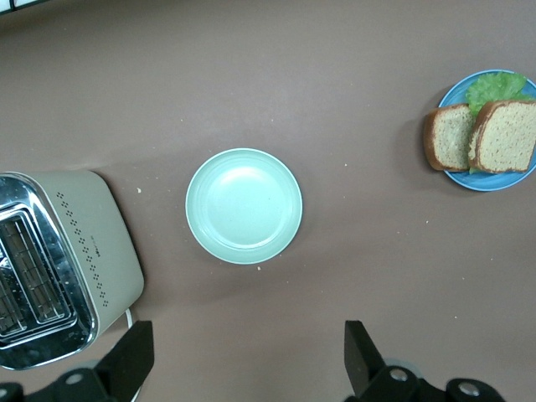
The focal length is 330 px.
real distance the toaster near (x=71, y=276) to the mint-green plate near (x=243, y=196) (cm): 27.8
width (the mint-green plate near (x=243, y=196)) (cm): 19.6
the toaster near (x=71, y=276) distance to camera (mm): 403
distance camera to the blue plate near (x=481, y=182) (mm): 549
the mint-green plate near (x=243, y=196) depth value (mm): 563
